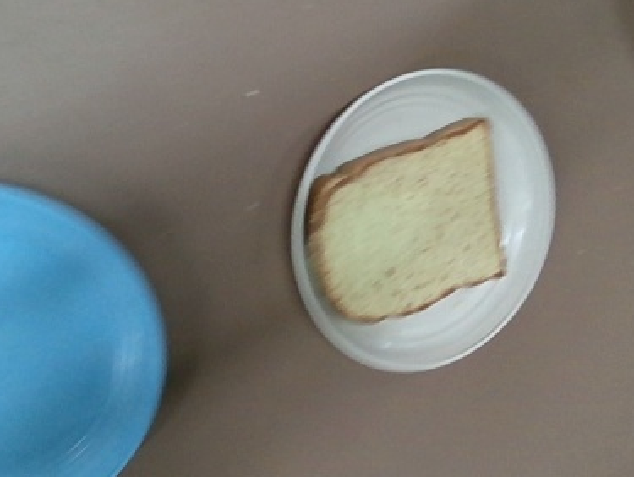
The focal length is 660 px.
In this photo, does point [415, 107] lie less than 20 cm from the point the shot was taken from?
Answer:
Nope.
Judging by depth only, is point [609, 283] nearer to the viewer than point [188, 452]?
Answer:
Nope.
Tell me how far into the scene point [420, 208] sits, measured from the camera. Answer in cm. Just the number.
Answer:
42.9
